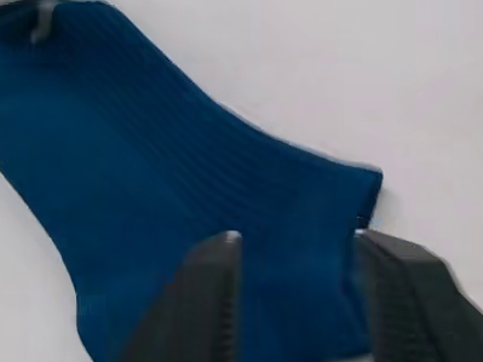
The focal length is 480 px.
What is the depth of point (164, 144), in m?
0.167
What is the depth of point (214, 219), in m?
0.148
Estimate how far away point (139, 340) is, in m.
0.065
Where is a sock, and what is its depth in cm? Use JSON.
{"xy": [130, 165], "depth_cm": 16.4}
